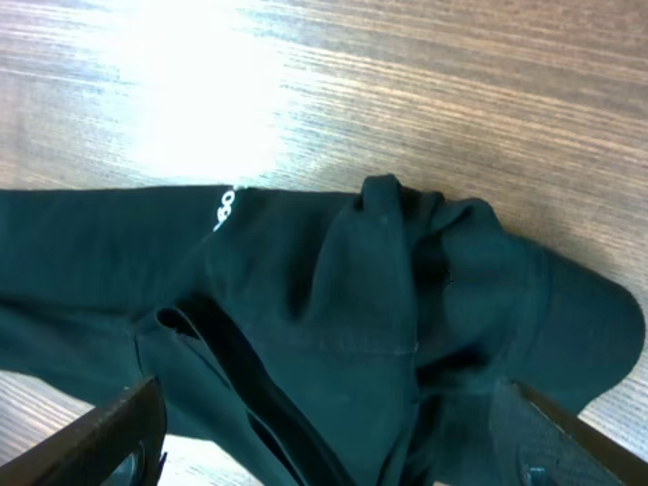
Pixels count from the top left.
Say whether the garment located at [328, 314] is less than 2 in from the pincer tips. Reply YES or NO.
NO.

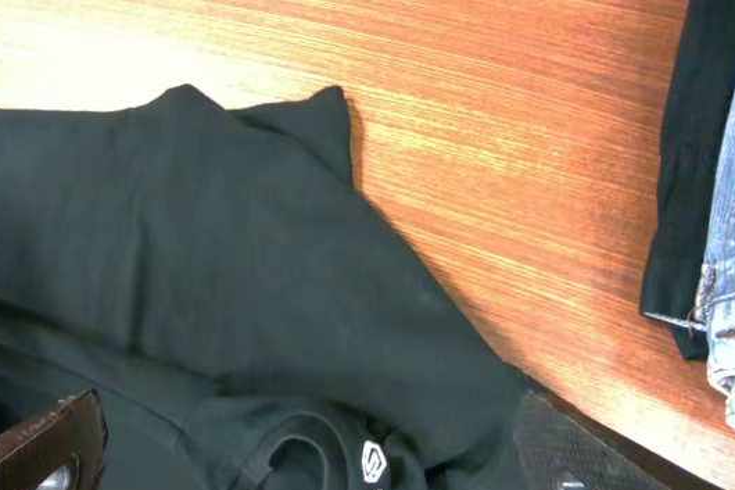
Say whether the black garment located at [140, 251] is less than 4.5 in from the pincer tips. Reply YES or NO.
NO.

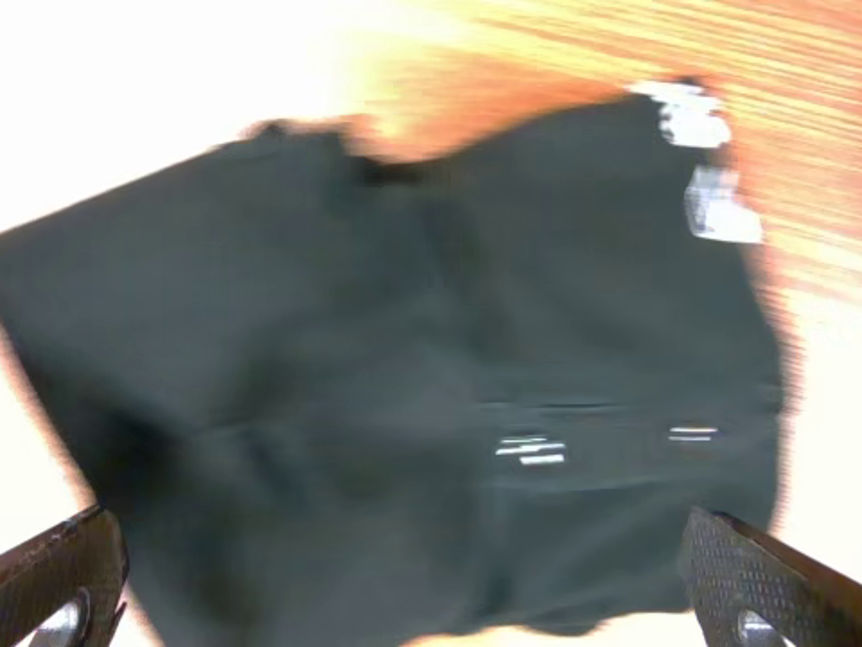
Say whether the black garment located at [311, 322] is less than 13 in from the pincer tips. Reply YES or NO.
YES.

